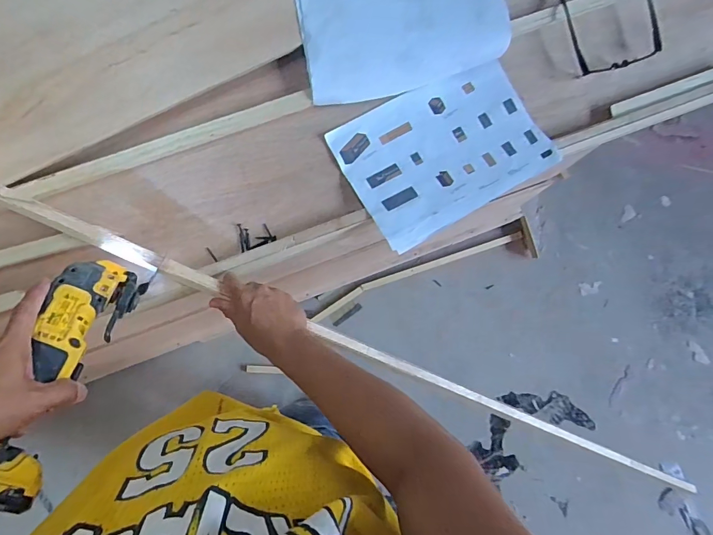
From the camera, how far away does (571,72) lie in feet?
2.246

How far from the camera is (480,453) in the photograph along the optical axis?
1.368m

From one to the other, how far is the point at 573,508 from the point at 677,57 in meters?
1.255

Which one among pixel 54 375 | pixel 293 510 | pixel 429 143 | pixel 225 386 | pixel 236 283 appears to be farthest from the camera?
pixel 225 386

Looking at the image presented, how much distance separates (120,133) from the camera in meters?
0.557

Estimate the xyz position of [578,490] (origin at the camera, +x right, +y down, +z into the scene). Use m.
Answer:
(0.677, 0.688, 1.357)

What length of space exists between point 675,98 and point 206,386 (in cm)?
130.7

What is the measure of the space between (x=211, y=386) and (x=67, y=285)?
0.947 m

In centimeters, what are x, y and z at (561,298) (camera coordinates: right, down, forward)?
(68.0, 10.5, 147.0)

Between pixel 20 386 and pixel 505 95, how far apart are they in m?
0.723

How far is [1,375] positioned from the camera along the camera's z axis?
0.332 metres

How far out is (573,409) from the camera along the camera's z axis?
139.6cm

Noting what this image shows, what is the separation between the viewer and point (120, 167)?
56.7cm

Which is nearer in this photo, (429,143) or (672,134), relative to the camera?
(429,143)

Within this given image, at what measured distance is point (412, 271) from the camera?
142.9 centimetres

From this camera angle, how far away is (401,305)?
1446 mm

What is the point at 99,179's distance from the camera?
0.560 metres

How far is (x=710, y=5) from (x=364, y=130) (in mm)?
600

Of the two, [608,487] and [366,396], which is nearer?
[366,396]

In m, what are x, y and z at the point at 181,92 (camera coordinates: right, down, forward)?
(-0.254, -0.253, 0.570)

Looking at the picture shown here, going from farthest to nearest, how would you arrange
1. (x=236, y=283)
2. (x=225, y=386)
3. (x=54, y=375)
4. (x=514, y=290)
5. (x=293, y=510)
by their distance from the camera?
(x=514, y=290) → (x=225, y=386) → (x=236, y=283) → (x=54, y=375) → (x=293, y=510)

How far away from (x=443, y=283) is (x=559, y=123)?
780 millimetres

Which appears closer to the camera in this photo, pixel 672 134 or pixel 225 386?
pixel 225 386
